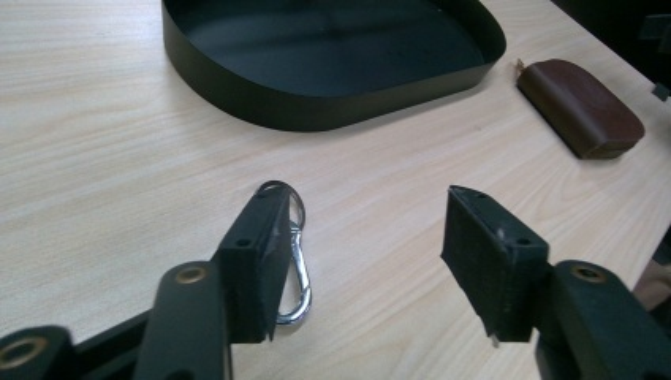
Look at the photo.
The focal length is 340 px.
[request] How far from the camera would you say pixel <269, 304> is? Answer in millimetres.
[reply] 79 mm, roughly.
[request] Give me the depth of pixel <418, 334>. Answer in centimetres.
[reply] 16.1 cm.
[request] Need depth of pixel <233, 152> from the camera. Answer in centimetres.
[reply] That's 18.2 cm.
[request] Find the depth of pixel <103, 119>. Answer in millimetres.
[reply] Pixel <103, 119> sits about 167 mm away.
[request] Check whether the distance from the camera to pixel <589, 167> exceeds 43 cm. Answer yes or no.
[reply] No.
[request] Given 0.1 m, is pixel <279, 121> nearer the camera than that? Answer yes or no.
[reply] No.
